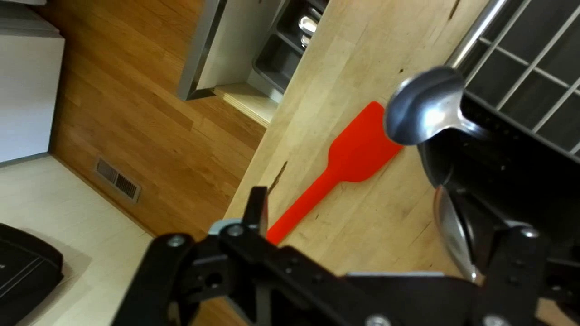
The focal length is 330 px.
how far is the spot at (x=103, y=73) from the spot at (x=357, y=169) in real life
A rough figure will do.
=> About 1.7 metres.
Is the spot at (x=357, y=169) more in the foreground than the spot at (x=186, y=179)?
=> Yes.
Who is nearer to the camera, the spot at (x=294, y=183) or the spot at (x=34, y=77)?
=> The spot at (x=294, y=183).
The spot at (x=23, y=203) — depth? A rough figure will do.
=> About 1.7 metres.
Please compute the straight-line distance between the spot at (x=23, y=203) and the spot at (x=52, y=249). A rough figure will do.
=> About 0.4 metres.
